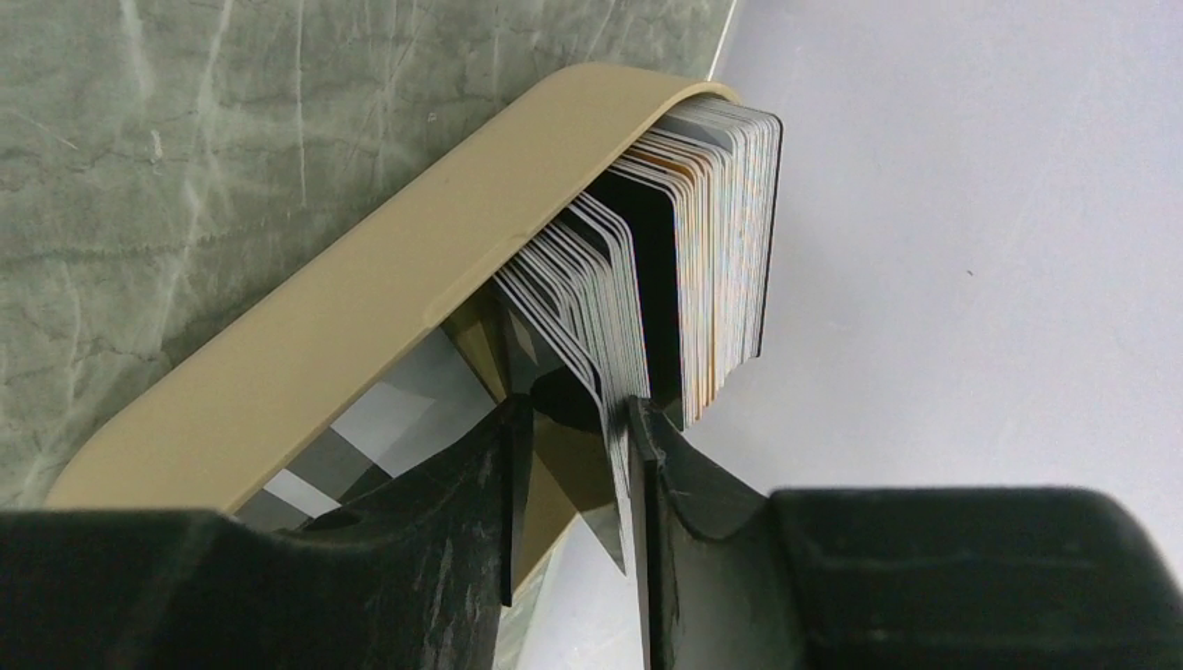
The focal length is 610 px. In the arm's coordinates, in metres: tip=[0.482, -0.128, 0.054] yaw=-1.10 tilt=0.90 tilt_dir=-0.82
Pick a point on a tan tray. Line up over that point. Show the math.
Tan tray: at (190, 450)
Spot straight below the gripper: (579, 407)
Gap right in the image: about -0.071 m
Gap up in the image: about 0.030 m (measured in the arm's xy plane; from this camera angle, the point appears below the landing spot)
Image right, in the arm's axes = (cos(yaw), sin(yaw)) = (cos(-1.10), sin(-1.10)) = (0.454, -0.891)
Image up, in the arm's axes = (-sin(yaw), cos(yaw)) = (0.891, 0.454)
Move = gap right * image right + gap up * image up = -0.071 * (0.454, -0.891) + 0.030 * (0.891, 0.454) = (-0.006, 0.077) m
New position = tip + move = (0.482, -0.128) + (-0.006, 0.077) = (0.476, -0.051) m
Distance to move = sqrt((-0.006)^2 + 0.077^2) = 0.077 m
Already lined up (within 0.02 m)? 0.077 >= 0.02, so no
